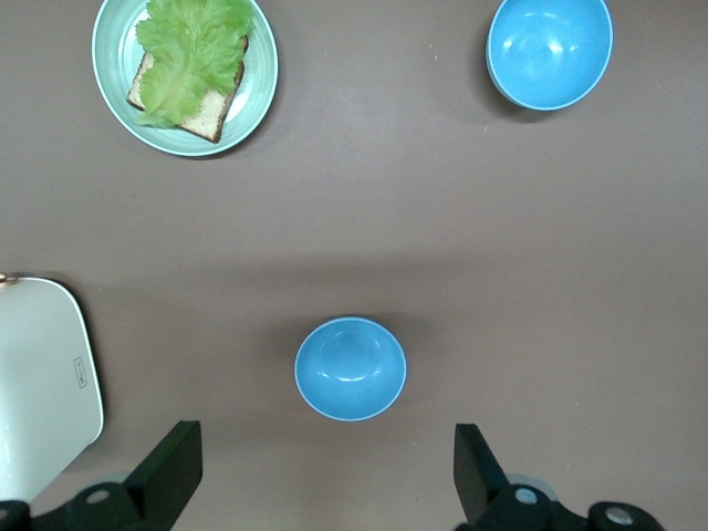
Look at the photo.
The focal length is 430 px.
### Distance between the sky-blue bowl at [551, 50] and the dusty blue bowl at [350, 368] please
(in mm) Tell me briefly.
454mm

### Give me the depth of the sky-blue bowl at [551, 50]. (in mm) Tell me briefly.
490mm from the camera.

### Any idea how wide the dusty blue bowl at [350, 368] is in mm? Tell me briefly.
Around 135mm, I'd say.

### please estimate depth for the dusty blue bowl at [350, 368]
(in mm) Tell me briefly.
The camera is 561mm from the dusty blue bowl at [350, 368].

